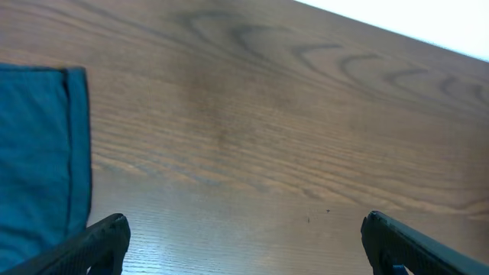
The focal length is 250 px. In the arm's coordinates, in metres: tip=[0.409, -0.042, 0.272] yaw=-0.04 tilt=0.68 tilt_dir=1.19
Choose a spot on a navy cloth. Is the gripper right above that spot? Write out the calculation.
Navy cloth: at (44, 127)
Where the gripper would land: (194, 192)
Offset right in the picture ≈ -0.197 m
Offset up in the picture ≈ 0.082 m
Picture right, in the arm's axes = (cos(yaw), sin(yaw)) = (cos(-0.04), sin(-0.04)) = (0.999, -0.040)
Picture up, in the arm's axes = (-sin(yaw), cos(yaw)) = (0.040, 0.999)
Move = offset right * picture right + offset up * picture up = -0.197 * (0.999, -0.040) + 0.082 * (0.040, 0.999) = (-0.194, 0.090) m
New position = tip + move = (0.409, -0.042) + (-0.194, 0.090) = (0.215, 0.048) m
Distance to move = sqrt((-0.194)^2 + 0.090^2) = 0.214 m
Lined up (within 0.02 m)? 0.214 >= 0.02, so no
